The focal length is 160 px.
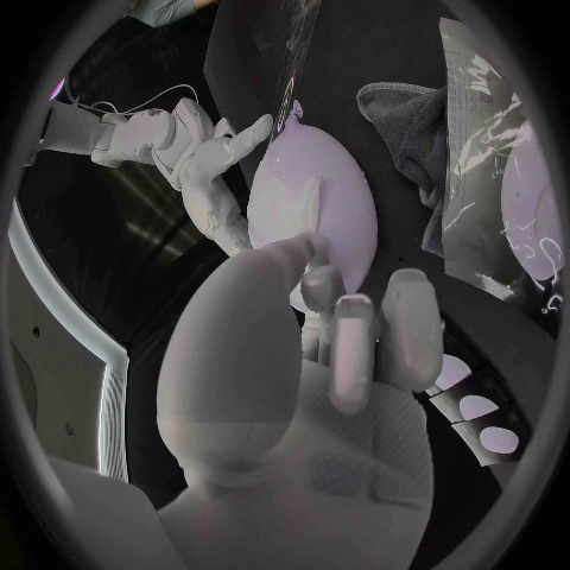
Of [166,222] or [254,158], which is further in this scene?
[166,222]

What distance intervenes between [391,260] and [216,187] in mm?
256

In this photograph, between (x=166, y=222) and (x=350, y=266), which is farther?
(x=166, y=222)

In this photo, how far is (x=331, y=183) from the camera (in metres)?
0.125

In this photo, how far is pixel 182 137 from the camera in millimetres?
179

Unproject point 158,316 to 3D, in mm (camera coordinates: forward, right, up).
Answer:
(1086, -1070, -203)

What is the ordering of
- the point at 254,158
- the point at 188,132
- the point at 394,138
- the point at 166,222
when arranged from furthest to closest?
the point at 166,222 > the point at 254,158 > the point at 188,132 > the point at 394,138

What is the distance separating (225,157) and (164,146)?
0.401 feet

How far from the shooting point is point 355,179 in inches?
5.16

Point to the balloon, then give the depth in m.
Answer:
(318,196), 0.124 m

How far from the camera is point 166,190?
2.665 feet

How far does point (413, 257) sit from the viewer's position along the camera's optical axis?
0.528 ft

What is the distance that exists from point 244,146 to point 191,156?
0.094m

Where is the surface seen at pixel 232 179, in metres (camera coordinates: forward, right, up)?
(0.956, -0.366, 0.570)

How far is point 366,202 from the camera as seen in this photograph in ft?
0.450

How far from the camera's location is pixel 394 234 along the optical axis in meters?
0.172

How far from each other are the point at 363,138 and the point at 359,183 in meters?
0.058

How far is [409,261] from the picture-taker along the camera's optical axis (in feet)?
0.559
